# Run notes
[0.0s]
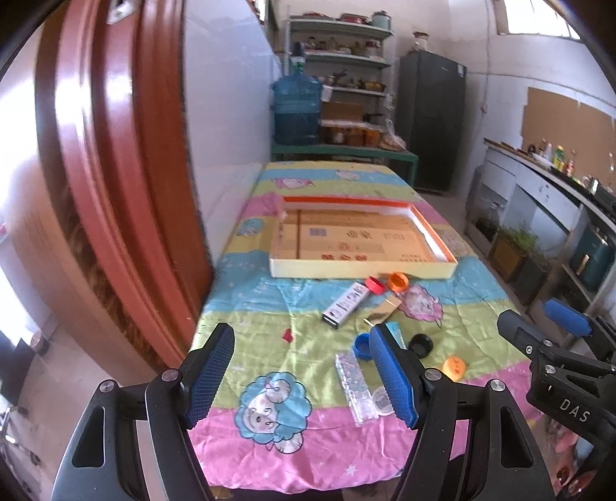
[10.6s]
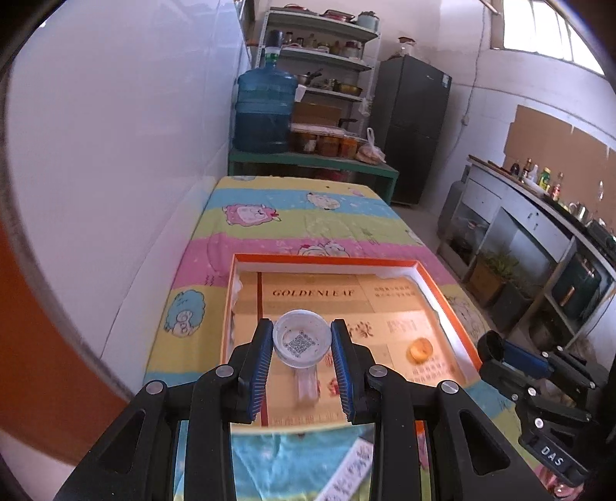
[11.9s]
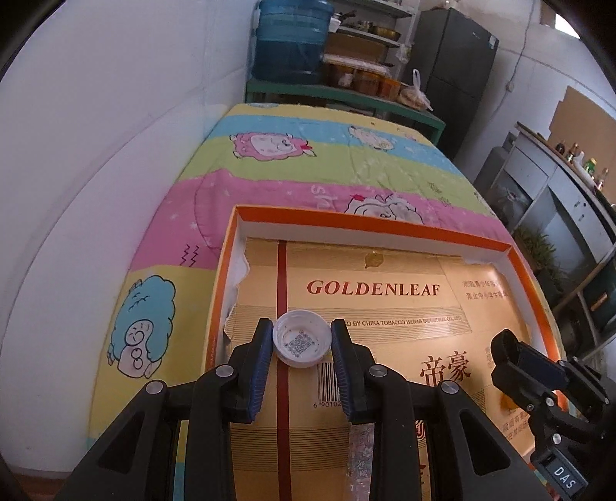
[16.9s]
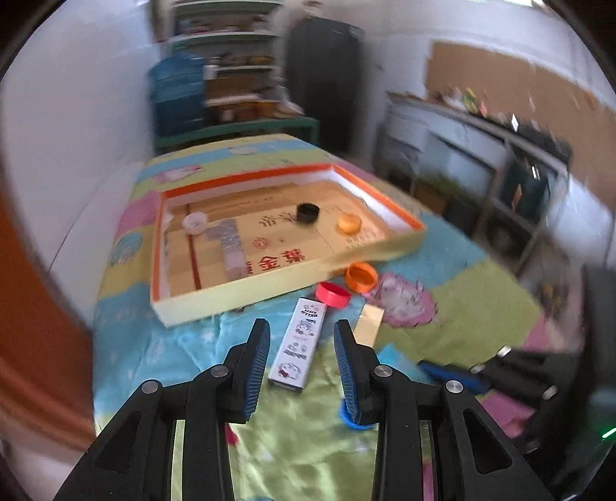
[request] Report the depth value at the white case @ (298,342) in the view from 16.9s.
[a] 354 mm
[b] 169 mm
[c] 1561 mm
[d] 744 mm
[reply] [b]
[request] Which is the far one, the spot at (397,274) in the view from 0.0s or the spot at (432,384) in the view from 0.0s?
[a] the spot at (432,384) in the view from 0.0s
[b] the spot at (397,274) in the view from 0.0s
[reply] [b]
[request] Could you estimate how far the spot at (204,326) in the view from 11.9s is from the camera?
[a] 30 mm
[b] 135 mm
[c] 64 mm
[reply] [b]
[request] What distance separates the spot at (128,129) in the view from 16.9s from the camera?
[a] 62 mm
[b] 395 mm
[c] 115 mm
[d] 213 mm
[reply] [b]
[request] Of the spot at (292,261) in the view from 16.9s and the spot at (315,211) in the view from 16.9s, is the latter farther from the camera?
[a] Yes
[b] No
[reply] [a]
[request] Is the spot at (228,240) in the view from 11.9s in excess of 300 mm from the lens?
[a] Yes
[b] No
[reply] [b]
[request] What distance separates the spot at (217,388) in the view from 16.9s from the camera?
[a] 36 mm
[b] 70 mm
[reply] [b]
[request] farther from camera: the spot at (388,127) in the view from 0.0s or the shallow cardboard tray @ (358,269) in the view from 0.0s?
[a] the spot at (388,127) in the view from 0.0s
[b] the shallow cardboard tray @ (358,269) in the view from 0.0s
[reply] [a]
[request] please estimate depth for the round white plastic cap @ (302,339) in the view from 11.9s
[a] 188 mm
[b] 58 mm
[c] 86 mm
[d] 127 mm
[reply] [d]
